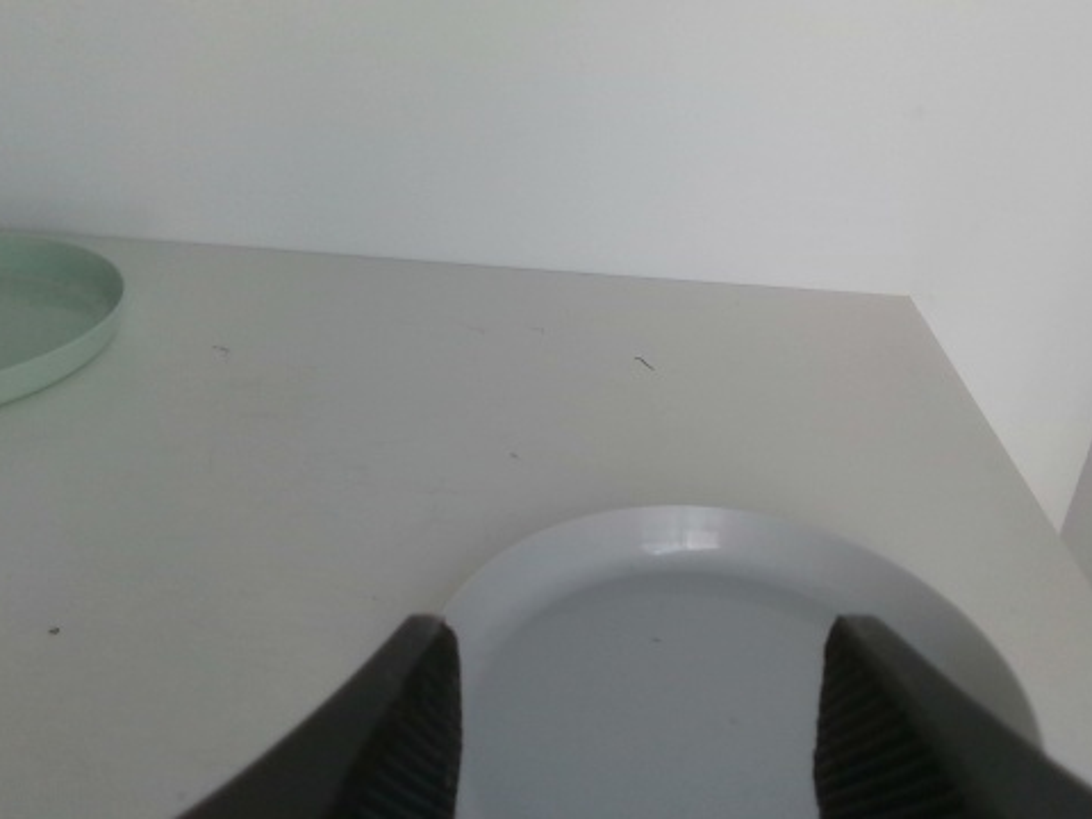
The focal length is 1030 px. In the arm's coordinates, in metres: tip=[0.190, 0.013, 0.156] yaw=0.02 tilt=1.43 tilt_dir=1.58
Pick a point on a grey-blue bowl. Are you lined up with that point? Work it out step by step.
Grey-blue bowl: at (720, 626)
Going straight down, the gripper lands: below the image
Offset right in the image ≈ 0.048 m
Offset up in the image ≈ 0.192 m
Image right, in the arm's axes = (cos(yaw), sin(yaw)) = (cos(0.02), sin(0.02)) = (1.000, 0.020)
Image up, in the arm's axes = (-sin(yaw), cos(yaw)) = (-0.020, 1.000)
Move = offset right × image right + offset up × image up = 0.048 × (1.000, 0.020) + 0.192 × (-0.020, 1.000) = (0.044, 0.193) m
Goal = tip + move = (0.190, 0.013) + (0.044, 0.193) = (0.234, 0.206) m
Distance to move = √(0.044² + 0.193²) = 0.198 m
Lined up (within 0.02 m)? 0.198 ≥ 0.02, so no
